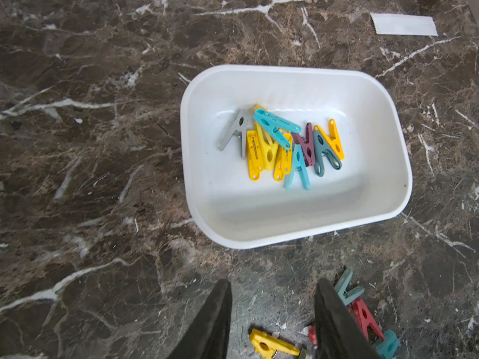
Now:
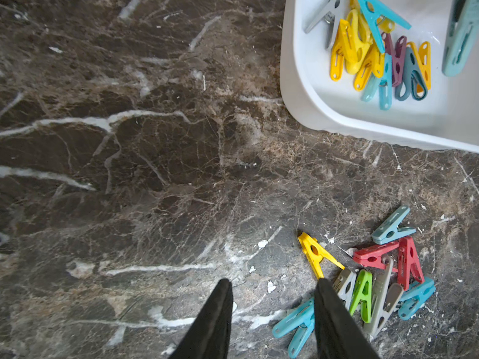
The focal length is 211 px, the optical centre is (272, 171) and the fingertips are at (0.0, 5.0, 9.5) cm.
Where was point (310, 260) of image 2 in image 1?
[263, 357]
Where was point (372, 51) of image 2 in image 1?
[280, 150]
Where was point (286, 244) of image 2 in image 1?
[239, 346]
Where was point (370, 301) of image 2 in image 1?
out of view
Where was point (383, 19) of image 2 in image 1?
[279, 127]
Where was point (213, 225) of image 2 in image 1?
[163, 353]
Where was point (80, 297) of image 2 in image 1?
out of view
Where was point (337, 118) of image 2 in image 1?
[239, 245]
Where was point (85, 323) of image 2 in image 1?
out of view
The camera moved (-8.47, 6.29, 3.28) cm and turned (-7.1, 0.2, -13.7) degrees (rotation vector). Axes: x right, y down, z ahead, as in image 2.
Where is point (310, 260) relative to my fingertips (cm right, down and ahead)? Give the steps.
In image 1: (263, 357)
Lens distortion: small
With the camera's turn undone = (263, 357) rotated by (7.1, -0.2, 13.7) degrees = (226, 309)
Disparity in x = 226 - 310 = -84 px
Pixels from centre = 226 - 272 = -46 px
Depth = (focal length * move right - pixels from centre * move ahead) / disparity = (211 * (-8.47) - (-46) * 3.28) / (-84) = (-1787.17 - (-150.88)) / (-84) = -1636.29 / (-84) = 19.5 cm
Right of the camera ≈ 3.6 cm
Down from the camera ≈ 7.7 cm
Offset = (right, down, depth) - fingertips = (3.6, 7.7, 19.5) - (0.0, 5.0, 9.5) = (3.6, 2.7, 10.0) cm
Is that point where the fingertips would close? no
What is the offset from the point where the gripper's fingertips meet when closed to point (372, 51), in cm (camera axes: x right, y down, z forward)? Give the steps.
In image 1: (280, 150)
Lens distortion: small
With the camera's turn undone = (280, 150) rotated by (7.1, -0.2, 13.7) degrees = (287, 126)
Disparity in x = 287 - 372 = -85 px
Pixels from centre = 287 - 272 = 15 px
Depth = (focal length * move right - pixels from centre * move ahead) / disparity = (211 * (-8.47) - 15 * 3.28) / (-85) = (-1787.17 - 49.2) / (-85) = -1836.37 / (-85) = 21.6 cm
Right of the camera ≈ 10.3 cm
Down from the camera ≈ -11.6 cm
Offset = (right, down, depth) - fingertips = (10.3, -11.6, 21.6) - (0.0, 5.0, 9.5) = (10.3, -16.6, 12.1) cm
Is that point where the fingertips would close? no
